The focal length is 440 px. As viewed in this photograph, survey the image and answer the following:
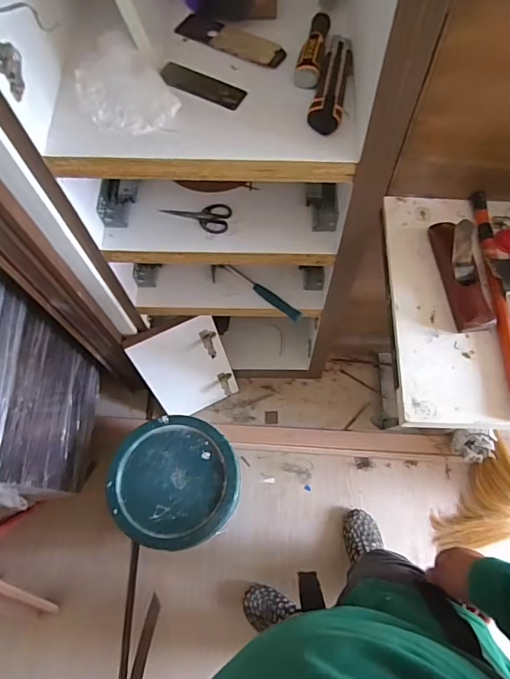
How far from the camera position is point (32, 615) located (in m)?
1.152

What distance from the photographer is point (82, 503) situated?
129.6cm

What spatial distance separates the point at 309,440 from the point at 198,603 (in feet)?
1.787

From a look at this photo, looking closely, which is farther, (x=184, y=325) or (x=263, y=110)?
(x=184, y=325)

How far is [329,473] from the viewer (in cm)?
129.7

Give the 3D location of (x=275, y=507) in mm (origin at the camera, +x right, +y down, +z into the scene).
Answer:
(61, 498, 1277)

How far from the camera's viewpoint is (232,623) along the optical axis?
1129 mm

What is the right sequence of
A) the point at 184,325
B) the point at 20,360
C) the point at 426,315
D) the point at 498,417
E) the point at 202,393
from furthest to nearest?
the point at 202,393
the point at 184,325
the point at 20,360
the point at 426,315
the point at 498,417

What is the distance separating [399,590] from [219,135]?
25.45 inches

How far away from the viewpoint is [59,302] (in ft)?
2.907

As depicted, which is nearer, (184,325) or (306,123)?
(306,123)

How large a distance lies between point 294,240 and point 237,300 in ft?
0.857

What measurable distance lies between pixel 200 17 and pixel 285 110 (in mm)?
236

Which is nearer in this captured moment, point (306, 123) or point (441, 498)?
point (306, 123)

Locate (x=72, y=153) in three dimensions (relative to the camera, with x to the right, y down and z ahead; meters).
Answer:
(-0.244, -0.249, 0.614)

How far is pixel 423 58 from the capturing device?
0.464 m

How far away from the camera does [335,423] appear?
1.392 meters

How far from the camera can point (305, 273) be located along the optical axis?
3.321 feet

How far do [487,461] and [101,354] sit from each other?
1122 mm

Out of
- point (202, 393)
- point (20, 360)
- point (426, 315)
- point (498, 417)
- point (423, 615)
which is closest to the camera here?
point (423, 615)

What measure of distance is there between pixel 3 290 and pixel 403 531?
1.165 metres

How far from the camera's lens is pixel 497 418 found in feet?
1.965

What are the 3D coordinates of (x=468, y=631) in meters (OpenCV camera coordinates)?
(0.227, 0.311, 0.444)
